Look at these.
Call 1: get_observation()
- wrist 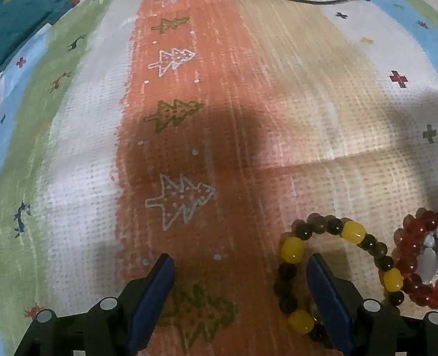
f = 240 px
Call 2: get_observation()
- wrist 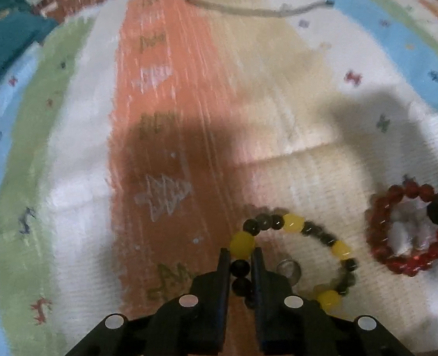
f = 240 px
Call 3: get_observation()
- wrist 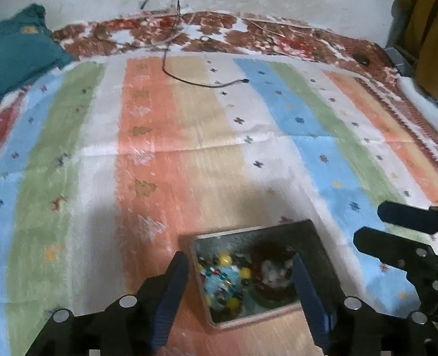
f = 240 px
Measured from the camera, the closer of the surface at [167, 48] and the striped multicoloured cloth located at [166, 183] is the striped multicoloured cloth located at [166, 183].
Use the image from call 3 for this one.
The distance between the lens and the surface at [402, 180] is 441 millimetres.
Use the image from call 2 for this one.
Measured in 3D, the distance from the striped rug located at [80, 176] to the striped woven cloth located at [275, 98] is 177 millimetres.
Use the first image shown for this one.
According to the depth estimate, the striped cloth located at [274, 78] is 167 millimetres from the camera.
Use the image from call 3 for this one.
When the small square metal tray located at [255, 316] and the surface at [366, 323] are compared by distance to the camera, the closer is the surface at [366, 323].
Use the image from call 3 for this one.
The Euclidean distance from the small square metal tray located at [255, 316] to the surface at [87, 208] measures 257 millimetres.
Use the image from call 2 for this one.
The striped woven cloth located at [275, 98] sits 192 millimetres from the camera.
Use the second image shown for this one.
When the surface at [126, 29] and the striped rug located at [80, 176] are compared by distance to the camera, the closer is the striped rug located at [80, 176].
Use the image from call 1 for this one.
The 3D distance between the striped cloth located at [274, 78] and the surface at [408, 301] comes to 181 millimetres.
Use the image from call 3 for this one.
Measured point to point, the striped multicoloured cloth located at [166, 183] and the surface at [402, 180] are 515 millimetres apart.
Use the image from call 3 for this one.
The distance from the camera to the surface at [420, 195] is 419 millimetres.
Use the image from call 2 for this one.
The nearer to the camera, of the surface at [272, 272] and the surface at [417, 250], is the surface at [272, 272].
